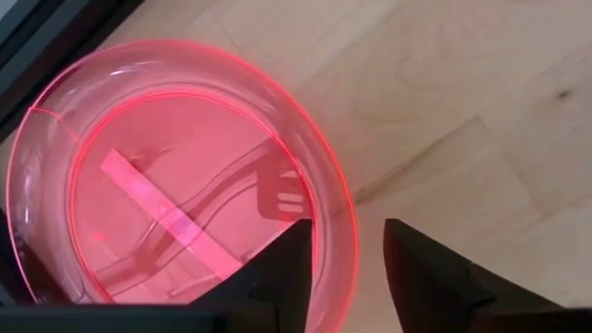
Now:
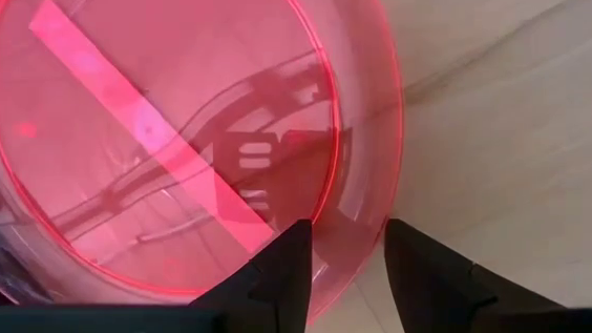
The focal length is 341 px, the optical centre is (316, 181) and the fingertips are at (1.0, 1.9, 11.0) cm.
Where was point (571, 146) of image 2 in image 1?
[483, 222]
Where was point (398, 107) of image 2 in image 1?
[350, 208]
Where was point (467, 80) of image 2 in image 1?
[402, 182]
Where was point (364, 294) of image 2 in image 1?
out of view
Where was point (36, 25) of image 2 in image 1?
[105, 166]
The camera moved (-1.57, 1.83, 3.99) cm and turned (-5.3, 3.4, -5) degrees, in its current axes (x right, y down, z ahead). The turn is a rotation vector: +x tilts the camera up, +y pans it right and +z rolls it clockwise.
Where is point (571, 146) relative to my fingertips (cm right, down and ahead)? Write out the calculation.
Match in image 1: (483, 222)
Lens distortion: small
Corrected for the turn = (483, 222) rotated by (5.3, -3.4, 5) degrees = (455, 203)
Disparity in x = 455 - 571 = -116 px
Pixels from centre = 455 - 316 = 139 px
Depth = (focal length · move right - pixels from centre · move ahead) / disparity = (341 · (-1.57) - 139 · 3.99) / (-116) = (-535.37 - 554.61) / (-116) = -1089.98 / (-116) = 9.4 cm
Right of the camera = (x - centre x) · depth / focal length = (571 - 316) · 9.4 / 341 = 7.0 cm
Down from the camera = (y - centre y) · depth / focal length = (146 - 181) · 9.4 / 341 = -1.0 cm
From the fingertips = (right, down, depth) - fingertips = (7.0, -1.0, 9.4) - (1.0, 1.9, 11.0) = (6.0, -2.9, -1.6) cm
Would the fingertips close on that exact spot? no
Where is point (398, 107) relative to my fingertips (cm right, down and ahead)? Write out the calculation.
Match in image 1: (350, 208)
Lens distortion: small
Corrected for the turn = (350, 208) rotated by (5.3, -3.4, 5) degrees = (329, 178)
Disparity in y = 178 - 107 = 71 px
Pixels from centre = 178 - 181 = -3 px
Depth = (focal length · move down - pixels from centre · move ahead) / disparity = (341 · 1.83 - (-3) · 3.99) / 71 = (624.03 - (-11.97)) / 71 = 636 / 71 = 9.0 cm
Right of the camera = (x - centre x) · depth / focal length = (398 - 316) · 9.0 / 341 = 2.2 cm
Down from the camera = (y - centre y) · depth / focal length = (107 - 181) · 9.0 / 341 = -2.0 cm
From the fingertips = (right, down, depth) - fingertips = (2.2, -2.0, 9.0) - (1.0, 1.9, 11.0) = (1.2, -3.9, -2.0) cm
Would the fingertips close on that exact spot? no
